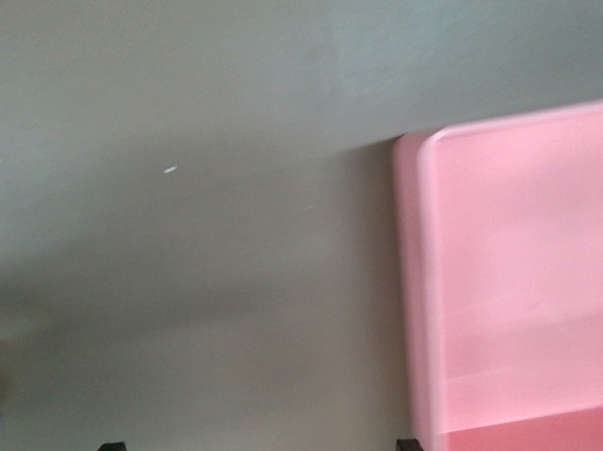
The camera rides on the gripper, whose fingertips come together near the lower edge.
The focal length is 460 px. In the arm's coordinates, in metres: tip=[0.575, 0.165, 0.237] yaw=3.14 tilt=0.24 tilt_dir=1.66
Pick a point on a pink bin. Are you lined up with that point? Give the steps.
Pink bin: at (533, 213)
Spot straight below the gripper: (269, 255)
Error right in the image ≈ 0.225 m
Error up in the image ≈ 0.031 m
Image right, in the arm's axes = (cos(yaw), sin(yaw)) = (cos(3.14), sin(3.14)) = (-1.000, 0.002)
Image up, in the arm's axes = (-sin(yaw), cos(yaw)) = (-0.002, -1.000)
Move = error right × image right + error up × image up = 0.225 × (-1.000, 0.002) + 0.031 × (-0.002, -1.000) = (-0.225, -0.031) m
New position = tip + move = (0.575, 0.165) + (-0.225, -0.031) = (0.350, 0.134) m
Distance to move = √((-0.225)² + (-0.031)²) = 0.227 m
Lined up (within 0.02 m)? 0.227 ≥ 0.02, so no
